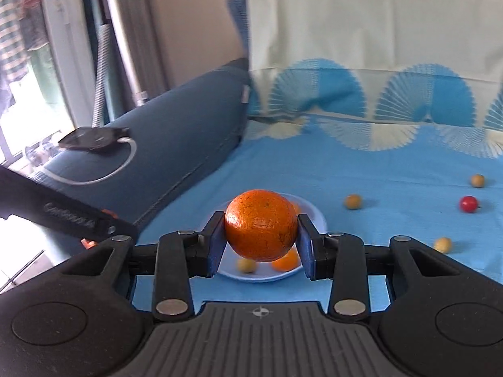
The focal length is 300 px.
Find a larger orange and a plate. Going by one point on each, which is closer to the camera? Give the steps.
Larger orange: pixel (259, 218), depth ≈ 11.9 cm
Plate: pixel (264, 274), depth ≈ 38.5 cm
Compare the depths: 11.9 < 38.5
Closer: larger orange
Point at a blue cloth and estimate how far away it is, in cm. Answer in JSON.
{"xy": [414, 189], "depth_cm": 50.0}
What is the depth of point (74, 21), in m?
0.929
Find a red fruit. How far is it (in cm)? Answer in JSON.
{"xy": [467, 203], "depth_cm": 40.9}
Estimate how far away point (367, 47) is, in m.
0.674
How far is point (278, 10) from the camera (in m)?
0.738
